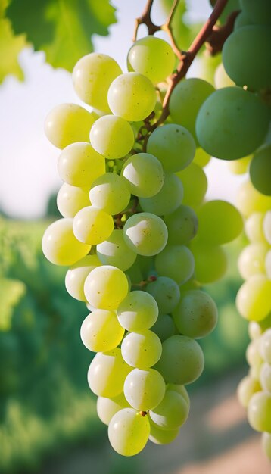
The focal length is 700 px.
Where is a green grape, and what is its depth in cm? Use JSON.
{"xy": [188, 101], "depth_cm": 26.8}
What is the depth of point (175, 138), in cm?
25.4
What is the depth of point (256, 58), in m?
0.239
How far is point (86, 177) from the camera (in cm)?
25.2
